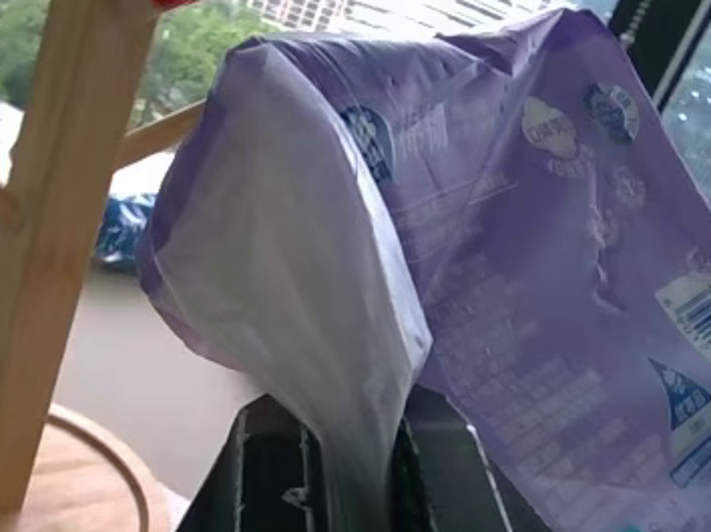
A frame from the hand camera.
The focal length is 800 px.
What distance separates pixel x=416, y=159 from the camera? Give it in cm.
~11.7cm
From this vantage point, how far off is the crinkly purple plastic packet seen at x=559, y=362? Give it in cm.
~13.4cm
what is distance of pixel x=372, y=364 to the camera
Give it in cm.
~7.4cm
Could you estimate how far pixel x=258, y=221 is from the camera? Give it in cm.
~8.3cm
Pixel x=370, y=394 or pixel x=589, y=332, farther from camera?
pixel x=589, y=332
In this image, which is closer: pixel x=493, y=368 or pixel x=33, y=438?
pixel x=493, y=368
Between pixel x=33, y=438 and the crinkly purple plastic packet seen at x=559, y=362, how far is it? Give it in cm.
~16.7cm
